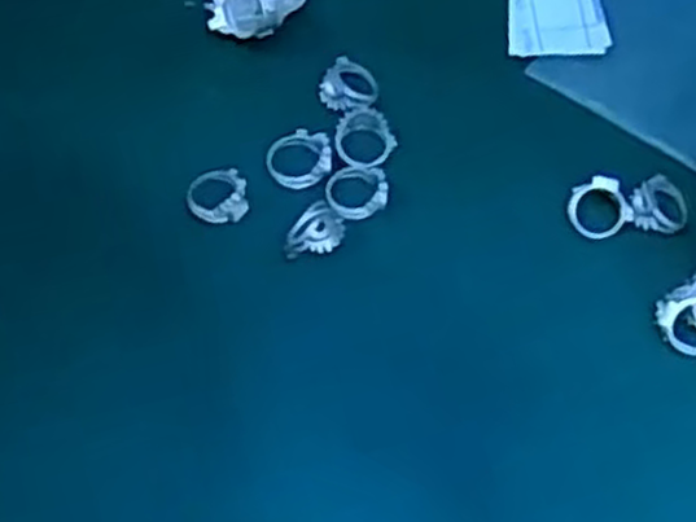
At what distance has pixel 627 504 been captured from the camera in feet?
1.071

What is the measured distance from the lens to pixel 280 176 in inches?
14.45

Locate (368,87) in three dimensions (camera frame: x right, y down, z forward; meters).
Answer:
(0.008, -0.066, 0.388)

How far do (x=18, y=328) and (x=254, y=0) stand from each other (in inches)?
6.11

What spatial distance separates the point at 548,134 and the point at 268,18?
0.115m

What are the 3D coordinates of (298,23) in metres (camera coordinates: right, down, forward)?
(-0.020, -0.094, 0.405)

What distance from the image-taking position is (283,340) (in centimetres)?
34.0

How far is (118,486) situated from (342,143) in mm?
150

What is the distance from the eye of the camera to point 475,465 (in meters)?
0.327

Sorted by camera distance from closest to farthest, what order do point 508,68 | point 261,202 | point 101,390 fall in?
point 101,390 → point 261,202 → point 508,68

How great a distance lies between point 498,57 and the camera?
40.4 centimetres

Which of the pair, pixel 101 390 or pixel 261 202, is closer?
pixel 101 390

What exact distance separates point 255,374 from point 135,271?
0.058 m

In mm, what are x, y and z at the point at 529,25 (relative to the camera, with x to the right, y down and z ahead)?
(72, -94, 412)

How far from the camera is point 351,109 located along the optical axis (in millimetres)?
382

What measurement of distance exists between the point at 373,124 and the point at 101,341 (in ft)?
0.422

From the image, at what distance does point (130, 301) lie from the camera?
1.135 feet

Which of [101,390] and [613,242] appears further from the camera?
[613,242]

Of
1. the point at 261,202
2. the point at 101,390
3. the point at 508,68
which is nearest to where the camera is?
the point at 101,390

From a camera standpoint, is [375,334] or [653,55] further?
[653,55]

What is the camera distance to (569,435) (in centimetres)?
33.5

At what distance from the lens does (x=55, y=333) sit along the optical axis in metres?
0.338

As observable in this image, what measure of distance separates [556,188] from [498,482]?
0.113m
